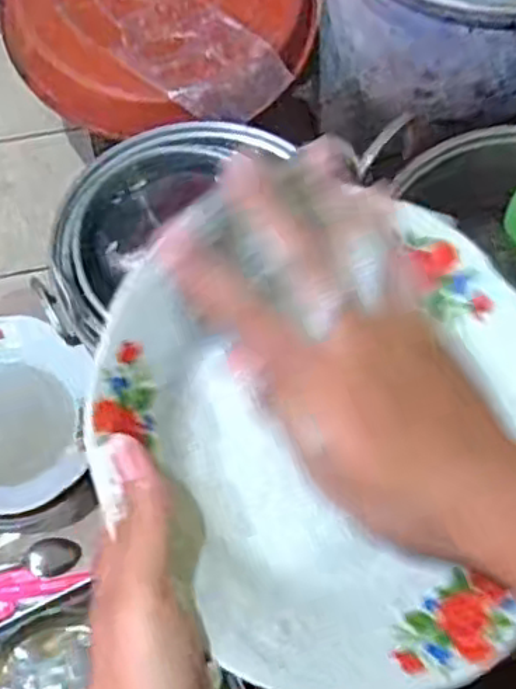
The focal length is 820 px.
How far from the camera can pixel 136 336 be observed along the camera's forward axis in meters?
0.32

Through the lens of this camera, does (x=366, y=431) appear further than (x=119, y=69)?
No

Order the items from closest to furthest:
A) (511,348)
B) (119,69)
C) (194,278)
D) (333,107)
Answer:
(194,278), (511,348), (119,69), (333,107)

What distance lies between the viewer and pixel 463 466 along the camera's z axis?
0.33 meters

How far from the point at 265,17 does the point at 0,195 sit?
383 mm

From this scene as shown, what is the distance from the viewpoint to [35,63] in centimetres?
84.9

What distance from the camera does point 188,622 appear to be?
0.28m

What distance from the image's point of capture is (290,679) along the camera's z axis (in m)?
0.30

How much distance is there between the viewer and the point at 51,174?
101.2cm

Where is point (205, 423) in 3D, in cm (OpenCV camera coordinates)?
(-2.2, 3.3, 34.5)

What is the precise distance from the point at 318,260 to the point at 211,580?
0.14m

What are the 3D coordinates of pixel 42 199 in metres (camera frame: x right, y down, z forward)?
(-0.266, -0.178, 0.996)

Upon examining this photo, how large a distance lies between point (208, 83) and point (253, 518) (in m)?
0.60

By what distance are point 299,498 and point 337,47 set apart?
0.67 meters

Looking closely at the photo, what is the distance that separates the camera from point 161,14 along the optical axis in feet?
2.82

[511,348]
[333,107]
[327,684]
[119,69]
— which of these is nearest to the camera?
[327,684]

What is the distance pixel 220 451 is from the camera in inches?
13.59

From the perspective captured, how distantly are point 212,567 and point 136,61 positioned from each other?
655mm

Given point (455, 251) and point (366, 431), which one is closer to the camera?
point (366, 431)

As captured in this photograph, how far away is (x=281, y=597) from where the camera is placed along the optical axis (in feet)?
1.06

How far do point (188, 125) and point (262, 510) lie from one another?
562 millimetres

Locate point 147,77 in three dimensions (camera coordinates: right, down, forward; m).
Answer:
(-0.113, -0.271, 0.835)

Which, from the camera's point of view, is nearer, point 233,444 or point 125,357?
point 125,357
